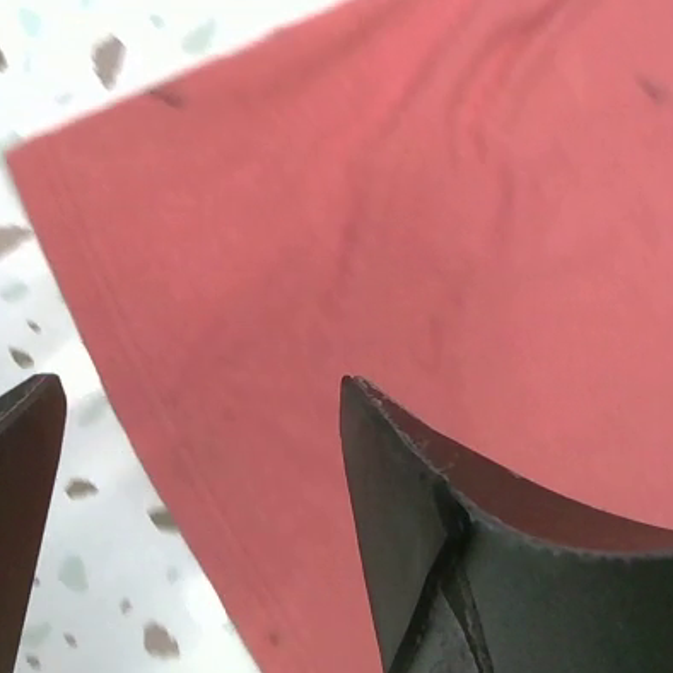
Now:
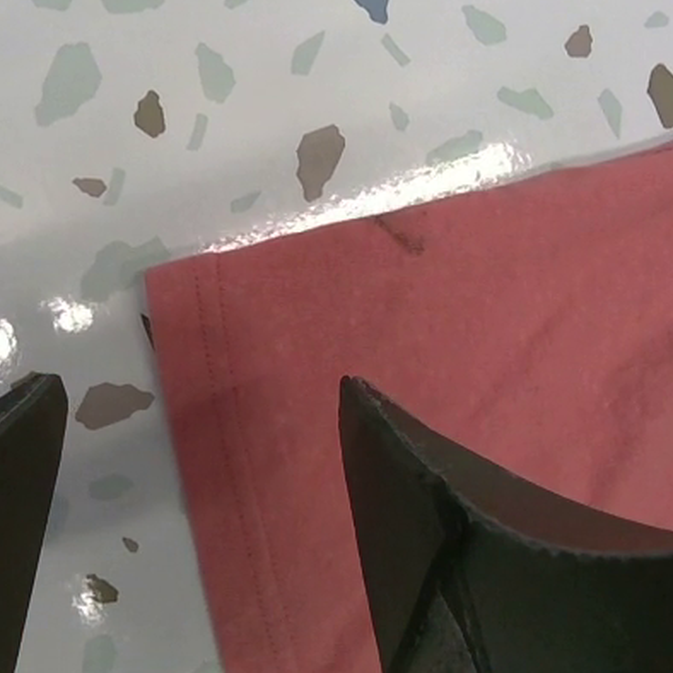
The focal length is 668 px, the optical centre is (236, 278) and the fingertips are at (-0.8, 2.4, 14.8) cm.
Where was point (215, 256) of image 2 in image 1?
[52, 136]
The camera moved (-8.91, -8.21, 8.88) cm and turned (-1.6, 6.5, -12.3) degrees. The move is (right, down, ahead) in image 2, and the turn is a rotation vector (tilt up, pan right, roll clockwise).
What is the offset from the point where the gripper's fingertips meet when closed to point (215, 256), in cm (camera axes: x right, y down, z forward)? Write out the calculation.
In image 1: (52, 136)
Lens distortion: small
Corrected for the turn = (52, 136) rotated by (1.6, -6.5, 12.3) degrees = (5, 65)
Disparity in x = 5 − 215 = -210 px
Pixels from centre = 5 − 236 = -231 px
Depth = (focal length × move right − pixels from centre × move ahead) / disparity = (668 × (-8.91) − (-231) × 8.88) / (-210) = (-5951.88 − (-2051.28)) / (-210) = -3900.6 / (-210) = 18.6 cm
Right of the camera = (x − centre x) × depth / focal length = (215 − 236) × 18.6 / 668 = -0.6 cm
Down from the camera = (y − centre y) × depth / focal length = (256 − 278) × 18.6 / 668 = -0.6 cm
From the fingertips = (right, down, depth) − fingertips = (-0.6, -0.6, 18.6) − (-0.8, 2.4, 14.8) = (0.2, -3.0, 3.8) cm
Between the fingers? no
